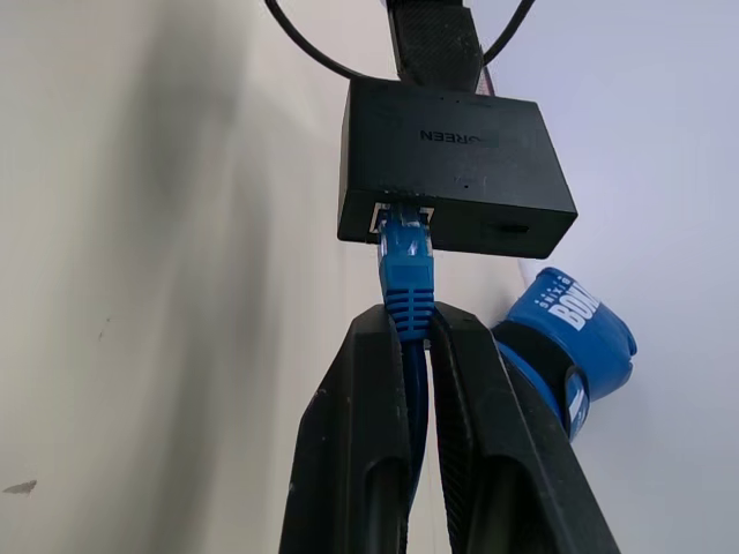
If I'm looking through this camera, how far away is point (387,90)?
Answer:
Close to 123 mm.
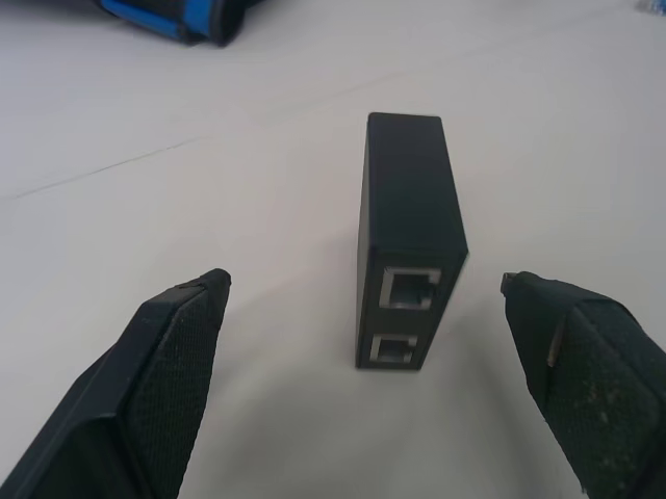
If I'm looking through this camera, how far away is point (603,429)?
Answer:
Close to 63 mm.
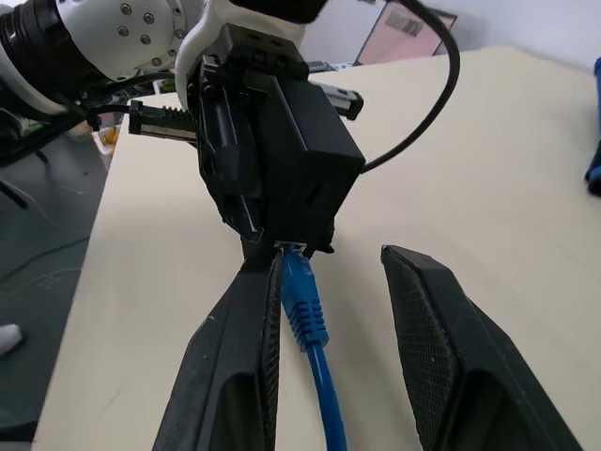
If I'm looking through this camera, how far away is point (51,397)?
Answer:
Close to 227 mm.
